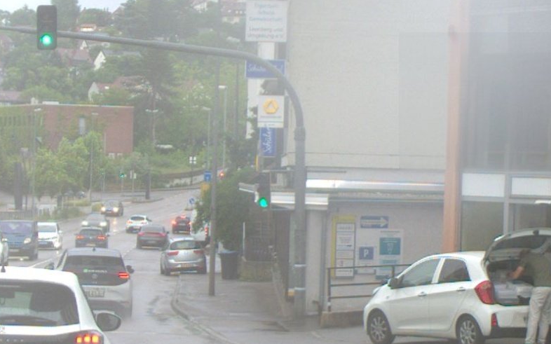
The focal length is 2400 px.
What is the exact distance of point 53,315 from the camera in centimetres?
1649

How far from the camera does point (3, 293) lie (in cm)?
1650

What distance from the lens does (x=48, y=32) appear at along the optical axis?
53.5 metres

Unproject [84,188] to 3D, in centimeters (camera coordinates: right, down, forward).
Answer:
(-131, 12, 1647)

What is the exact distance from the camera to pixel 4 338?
53.5 feet

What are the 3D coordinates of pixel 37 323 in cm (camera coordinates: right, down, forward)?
(-164, 104, 1647)

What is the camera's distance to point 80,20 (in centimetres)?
5350

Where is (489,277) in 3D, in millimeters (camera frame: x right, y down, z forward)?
(3195, 1561, 36169)

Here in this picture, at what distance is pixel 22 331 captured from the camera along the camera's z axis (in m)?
16.3

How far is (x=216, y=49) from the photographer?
53.3 m

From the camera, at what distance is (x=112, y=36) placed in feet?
176

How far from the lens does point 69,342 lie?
53.7 ft
